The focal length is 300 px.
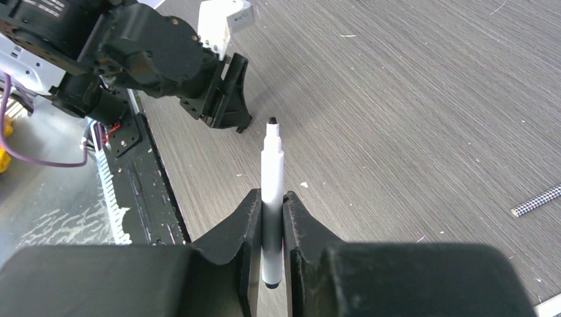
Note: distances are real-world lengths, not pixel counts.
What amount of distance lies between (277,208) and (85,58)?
0.845 feet

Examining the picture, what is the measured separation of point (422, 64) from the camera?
39.6 centimetres

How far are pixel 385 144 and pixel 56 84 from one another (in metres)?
0.507

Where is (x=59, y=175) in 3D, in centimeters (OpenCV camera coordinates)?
(-47.4, 3.6, 62.6)

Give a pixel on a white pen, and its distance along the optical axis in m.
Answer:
[271,168], 0.119 m

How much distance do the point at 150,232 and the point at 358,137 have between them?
35.6 cm

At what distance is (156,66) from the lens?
25.1 cm

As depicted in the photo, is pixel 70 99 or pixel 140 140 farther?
pixel 140 140

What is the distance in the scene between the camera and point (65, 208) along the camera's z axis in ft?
1.912

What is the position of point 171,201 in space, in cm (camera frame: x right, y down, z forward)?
(-18.0, 7.0, 48.6)

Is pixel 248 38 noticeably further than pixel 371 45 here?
Yes

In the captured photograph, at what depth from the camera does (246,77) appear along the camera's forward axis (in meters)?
0.512

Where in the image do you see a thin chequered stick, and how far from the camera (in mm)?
(543,197), 295 mm

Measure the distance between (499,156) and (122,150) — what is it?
0.591 metres

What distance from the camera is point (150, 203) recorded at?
0.499 m

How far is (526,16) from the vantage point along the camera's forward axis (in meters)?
0.364

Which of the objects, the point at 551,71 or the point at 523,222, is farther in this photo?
the point at 551,71

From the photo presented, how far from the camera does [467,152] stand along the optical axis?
0.340 metres

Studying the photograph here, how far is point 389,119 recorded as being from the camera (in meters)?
0.388
